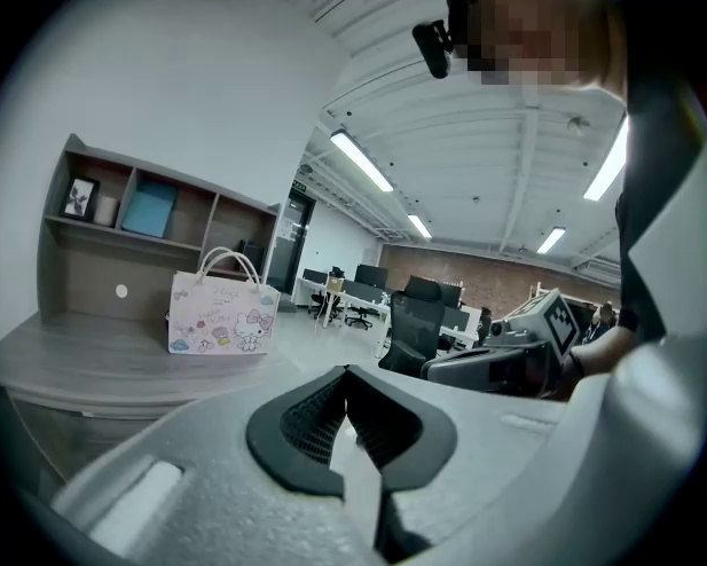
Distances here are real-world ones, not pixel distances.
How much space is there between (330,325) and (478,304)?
12.249 feet

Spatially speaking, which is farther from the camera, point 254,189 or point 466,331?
point 466,331

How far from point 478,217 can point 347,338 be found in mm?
3446

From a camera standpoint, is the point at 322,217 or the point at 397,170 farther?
the point at 322,217

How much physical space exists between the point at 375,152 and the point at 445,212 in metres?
1.987

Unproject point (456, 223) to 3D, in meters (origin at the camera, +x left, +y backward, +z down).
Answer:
(-2.364, -3.511, -1.343)

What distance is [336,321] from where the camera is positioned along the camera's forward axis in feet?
12.591

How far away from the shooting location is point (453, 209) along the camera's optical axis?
116.51 inches

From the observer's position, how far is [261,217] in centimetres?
70.7

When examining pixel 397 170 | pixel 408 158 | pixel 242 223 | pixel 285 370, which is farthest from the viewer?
pixel 397 170

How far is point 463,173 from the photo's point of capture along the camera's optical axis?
1.936 m

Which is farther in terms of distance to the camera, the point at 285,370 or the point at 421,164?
the point at 421,164

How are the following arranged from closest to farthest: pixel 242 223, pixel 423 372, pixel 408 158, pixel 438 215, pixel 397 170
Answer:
pixel 423 372
pixel 242 223
pixel 408 158
pixel 397 170
pixel 438 215

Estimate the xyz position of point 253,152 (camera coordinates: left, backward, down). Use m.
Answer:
(0.456, -0.610, -0.603)

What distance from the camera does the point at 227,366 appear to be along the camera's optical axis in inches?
17.24

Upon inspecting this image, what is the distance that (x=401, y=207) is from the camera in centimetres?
320.4

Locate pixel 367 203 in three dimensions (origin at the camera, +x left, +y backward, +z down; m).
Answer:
(-0.300, -3.473, -1.701)

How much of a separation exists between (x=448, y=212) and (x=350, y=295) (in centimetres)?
261.4

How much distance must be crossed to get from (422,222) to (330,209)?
86.48 inches

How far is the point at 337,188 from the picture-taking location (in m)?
3.372

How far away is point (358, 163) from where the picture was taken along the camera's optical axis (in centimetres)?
180.8

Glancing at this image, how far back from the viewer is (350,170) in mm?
2609

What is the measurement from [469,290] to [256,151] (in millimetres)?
4968
